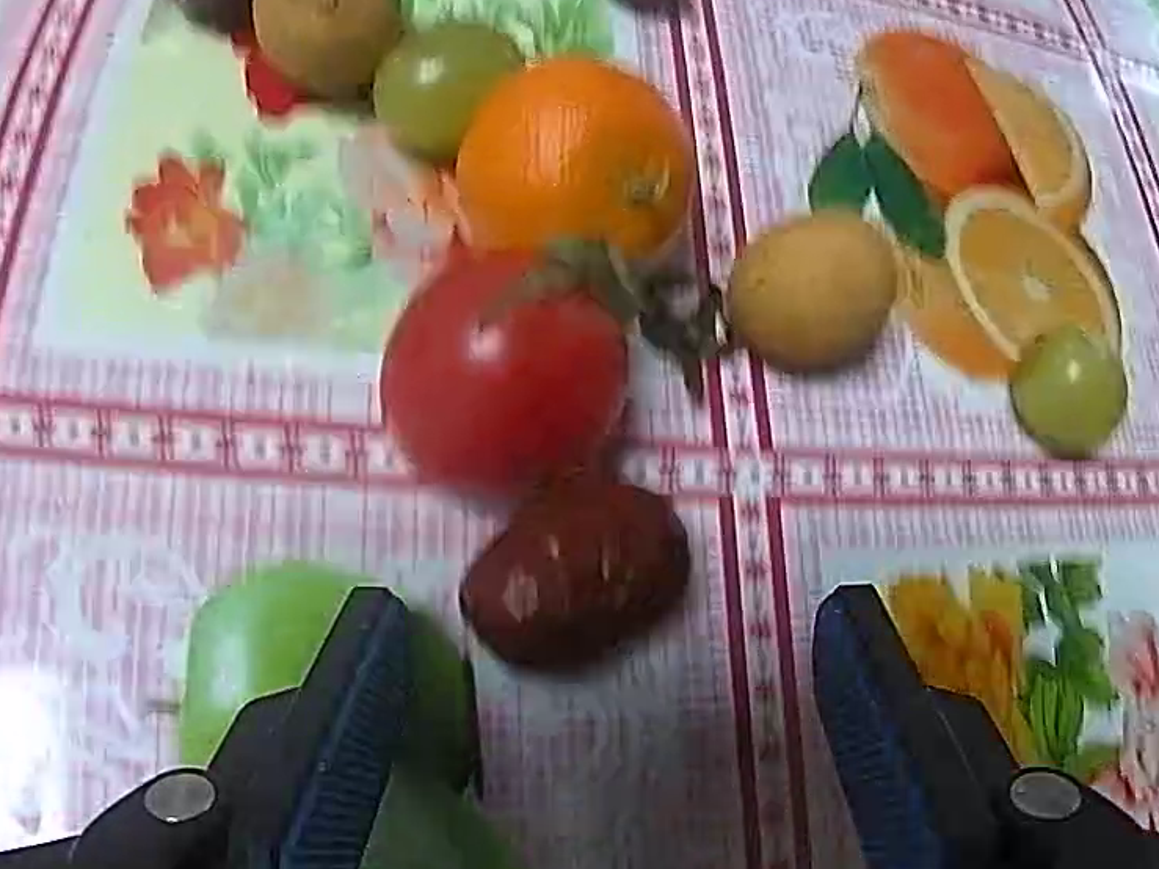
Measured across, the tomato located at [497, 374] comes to 3.1 cm.
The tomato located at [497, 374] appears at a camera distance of 11.6 cm.
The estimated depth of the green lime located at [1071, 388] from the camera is 16.0 cm.
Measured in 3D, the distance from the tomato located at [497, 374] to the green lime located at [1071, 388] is 10.5 cm.
